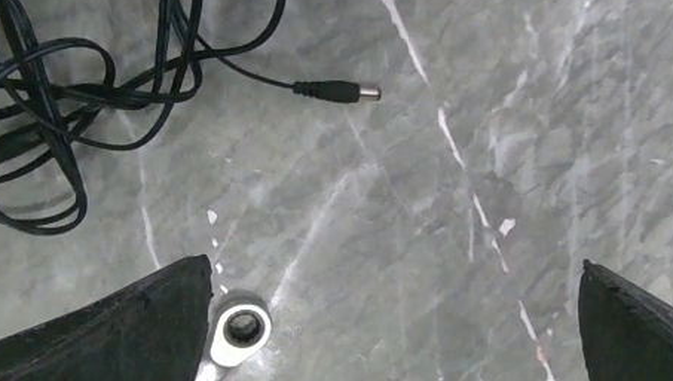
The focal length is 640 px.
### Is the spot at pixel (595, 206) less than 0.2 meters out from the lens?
no

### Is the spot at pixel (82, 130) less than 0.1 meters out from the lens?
no

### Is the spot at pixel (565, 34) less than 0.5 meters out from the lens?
yes

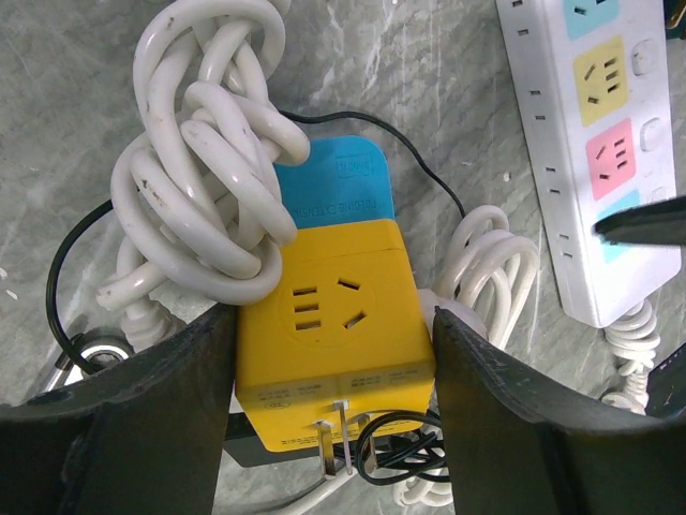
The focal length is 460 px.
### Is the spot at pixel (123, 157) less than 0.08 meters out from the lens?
no

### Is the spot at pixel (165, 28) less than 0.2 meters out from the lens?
yes

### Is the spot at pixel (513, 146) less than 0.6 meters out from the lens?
yes

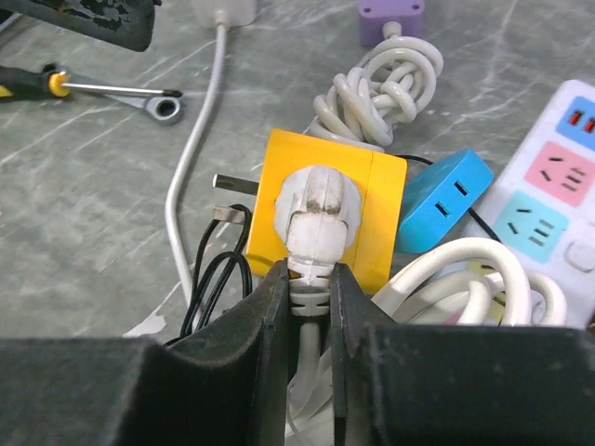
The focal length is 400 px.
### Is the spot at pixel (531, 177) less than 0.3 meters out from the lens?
yes

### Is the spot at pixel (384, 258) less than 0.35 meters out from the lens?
yes

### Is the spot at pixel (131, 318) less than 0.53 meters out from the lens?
yes

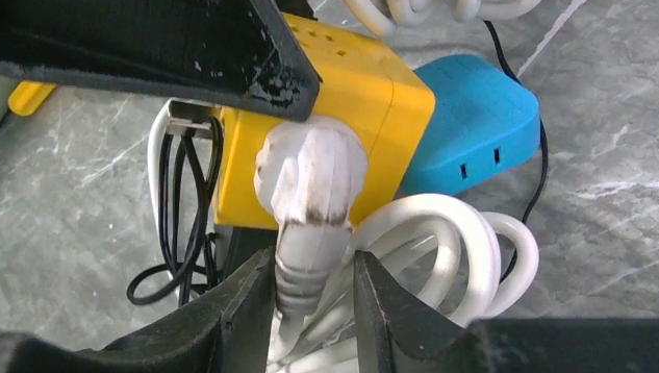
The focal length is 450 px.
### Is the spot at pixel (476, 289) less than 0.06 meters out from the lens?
no

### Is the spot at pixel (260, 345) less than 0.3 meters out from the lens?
yes

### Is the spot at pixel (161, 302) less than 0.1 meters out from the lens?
no

